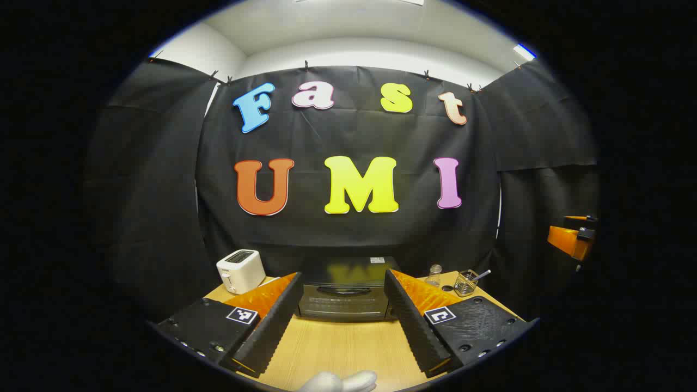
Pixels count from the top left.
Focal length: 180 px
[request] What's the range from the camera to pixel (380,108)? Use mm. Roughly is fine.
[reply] Depth: 774mm.
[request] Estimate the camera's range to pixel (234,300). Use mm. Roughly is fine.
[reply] It's roughly 76mm from the lens.
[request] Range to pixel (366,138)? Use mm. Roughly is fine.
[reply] It's 774mm away.
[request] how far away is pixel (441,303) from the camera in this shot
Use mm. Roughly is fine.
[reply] 74mm, roughly.
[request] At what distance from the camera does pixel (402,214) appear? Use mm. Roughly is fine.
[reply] Approximately 753mm.
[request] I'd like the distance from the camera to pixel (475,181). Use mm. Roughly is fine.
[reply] That's 739mm.
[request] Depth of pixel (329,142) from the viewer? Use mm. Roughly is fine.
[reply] It's about 763mm away.
